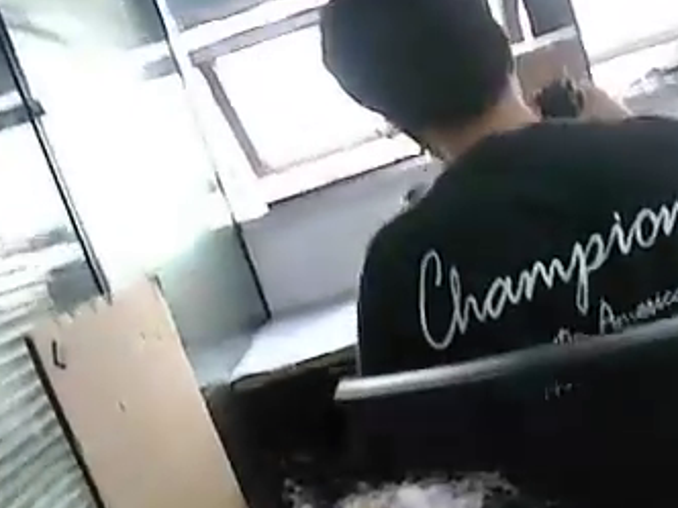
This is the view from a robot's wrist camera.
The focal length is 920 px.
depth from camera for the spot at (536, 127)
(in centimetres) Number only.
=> 97.8
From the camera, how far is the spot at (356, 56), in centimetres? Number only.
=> 105.6
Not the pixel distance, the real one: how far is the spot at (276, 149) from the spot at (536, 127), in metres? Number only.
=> 1.359
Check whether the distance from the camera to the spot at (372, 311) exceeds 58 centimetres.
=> Yes
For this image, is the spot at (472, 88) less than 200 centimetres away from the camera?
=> Yes
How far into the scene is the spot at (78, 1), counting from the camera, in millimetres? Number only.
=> 1715
